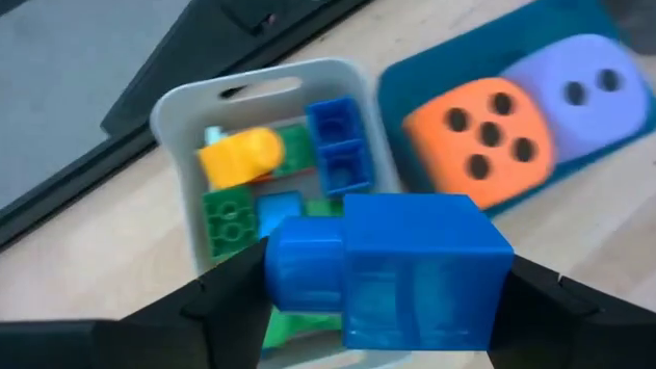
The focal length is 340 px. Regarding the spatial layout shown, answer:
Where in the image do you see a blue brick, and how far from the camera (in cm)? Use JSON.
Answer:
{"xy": [391, 272], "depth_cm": 7.7}

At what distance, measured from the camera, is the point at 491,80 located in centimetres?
22.1

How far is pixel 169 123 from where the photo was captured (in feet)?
0.723

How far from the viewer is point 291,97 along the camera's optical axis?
254 millimetres

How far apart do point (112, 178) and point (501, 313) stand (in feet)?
1.000

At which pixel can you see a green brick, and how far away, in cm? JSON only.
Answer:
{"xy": [230, 213], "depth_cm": 23.5}

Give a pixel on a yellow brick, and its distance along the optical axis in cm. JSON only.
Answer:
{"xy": [240, 154], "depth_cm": 21.9}

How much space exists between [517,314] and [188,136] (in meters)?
0.231

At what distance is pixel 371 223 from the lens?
0.085 metres

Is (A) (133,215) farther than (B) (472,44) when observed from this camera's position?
Yes

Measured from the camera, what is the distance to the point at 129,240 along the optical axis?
27.6 cm

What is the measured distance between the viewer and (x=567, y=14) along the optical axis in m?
0.248

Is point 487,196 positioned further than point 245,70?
No

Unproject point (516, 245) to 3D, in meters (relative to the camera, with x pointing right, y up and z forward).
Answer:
(0.163, -0.053, 0.287)

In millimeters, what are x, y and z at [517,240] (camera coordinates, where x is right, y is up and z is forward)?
(164, -49, 288)

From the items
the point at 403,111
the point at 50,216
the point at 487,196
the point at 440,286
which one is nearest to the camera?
the point at 440,286

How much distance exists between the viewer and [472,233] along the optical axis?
0.266 feet

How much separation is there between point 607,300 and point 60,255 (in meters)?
0.345

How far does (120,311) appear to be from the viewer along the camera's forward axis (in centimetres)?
26.8

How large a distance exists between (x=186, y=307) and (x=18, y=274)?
308 mm
